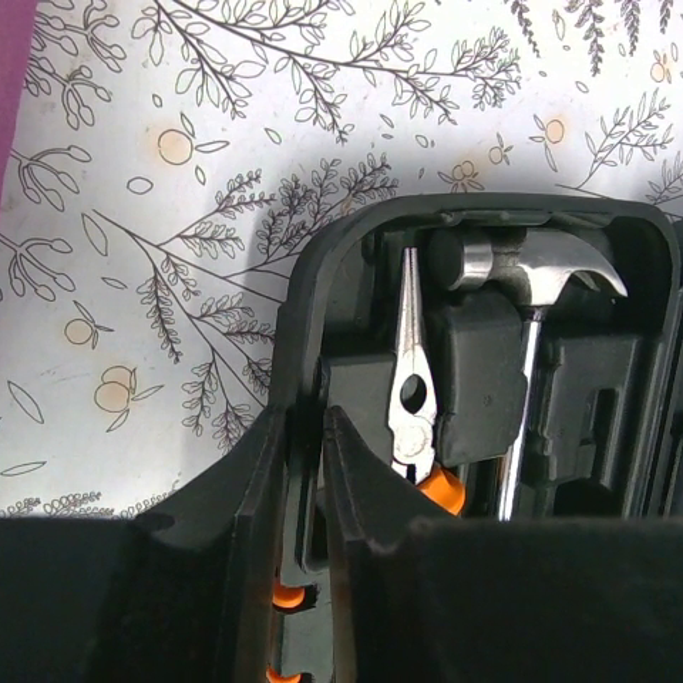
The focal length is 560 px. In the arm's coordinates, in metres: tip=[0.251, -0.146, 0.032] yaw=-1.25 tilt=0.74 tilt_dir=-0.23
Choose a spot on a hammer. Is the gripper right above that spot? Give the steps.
Hammer: pixel (531, 262)
Where the gripper would land: (301, 417)
Offset right in the image ≈ 0.076 m
Offset up in the image ≈ 0.038 m
Image right, in the arm's axes = (cos(yaw), sin(yaw)) = (cos(-1.25), sin(-1.25)) = (0.315, -0.949)
Image up, in the arm's axes = (-sin(yaw), cos(yaw)) = (0.949, 0.315)
Move = offset right × image right + offset up × image up = 0.076 × (0.315, -0.949) + 0.038 × (0.949, 0.315) = (0.060, -0.060) m
New position = tip + move = (0.251, -0.146) + (0.060, -0.060) = (0.311, -0.206) m
Length of the move = √(0.060² + (-0.060)²) = 0.085 m
Lined up (within 0.02 m)? 0.085 ≥ 0.02, so no
